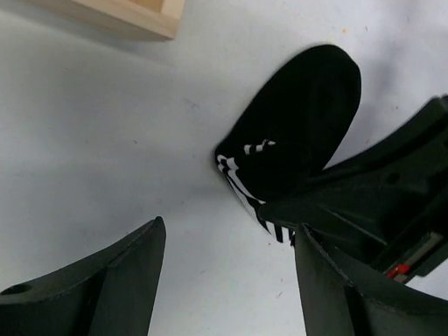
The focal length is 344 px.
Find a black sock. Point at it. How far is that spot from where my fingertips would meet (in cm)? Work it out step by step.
Where the fingertips would meet: at (229, 229), depth ≈ 14.9 cm
Black sock: at (301, 117), depth ≈ 21.3 cm
Forward = object depth - fingertip depth = 21.3 - 14.9 = 6.4 cm
Right of the fingertips ≈ 4.2 cm
Down from the fingertips ≈ -6.2 cm
Distance = sqrt(forward^2 + right^2 + down^2) = sqrt(6.4^2 + 4.2^2 + (-6.2)^2) = 9.9 cm
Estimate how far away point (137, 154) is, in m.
0.17
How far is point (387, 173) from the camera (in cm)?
18.7
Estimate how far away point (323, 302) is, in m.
0.10
